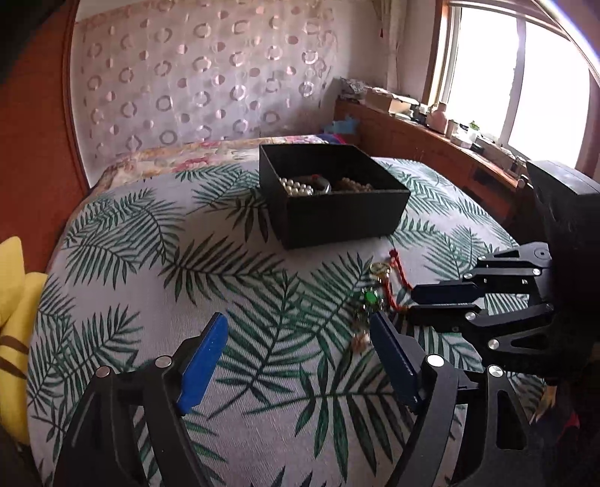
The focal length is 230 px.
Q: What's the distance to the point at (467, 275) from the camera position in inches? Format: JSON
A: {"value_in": 5.7}
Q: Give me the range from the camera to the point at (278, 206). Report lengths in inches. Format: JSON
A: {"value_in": 7.8}
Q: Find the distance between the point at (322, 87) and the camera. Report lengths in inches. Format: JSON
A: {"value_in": 68.5}
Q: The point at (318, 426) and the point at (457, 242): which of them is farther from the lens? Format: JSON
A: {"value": "point at (457, 242)"}
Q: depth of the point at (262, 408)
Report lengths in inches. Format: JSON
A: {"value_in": 4.4}
